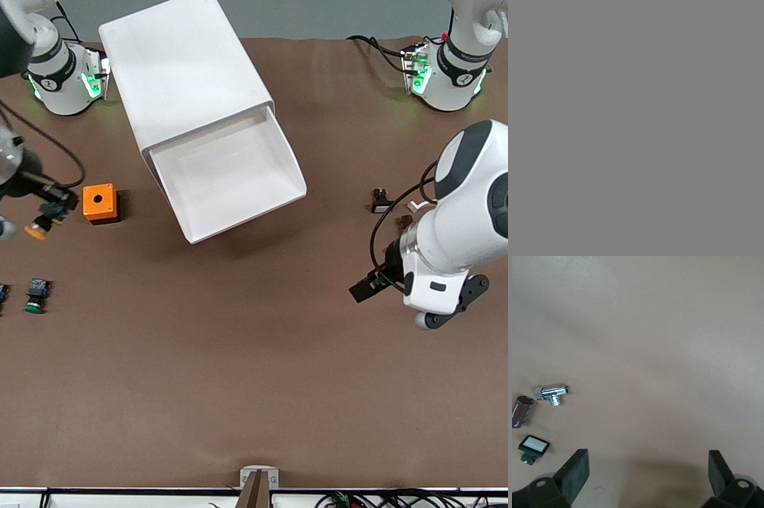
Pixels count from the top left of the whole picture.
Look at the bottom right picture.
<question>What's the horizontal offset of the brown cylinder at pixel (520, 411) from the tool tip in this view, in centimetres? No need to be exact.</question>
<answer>left 26</answer>
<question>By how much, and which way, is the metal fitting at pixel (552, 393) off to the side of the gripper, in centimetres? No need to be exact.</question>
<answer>left 20</answer>
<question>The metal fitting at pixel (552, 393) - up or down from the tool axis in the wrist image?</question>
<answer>up</answer>
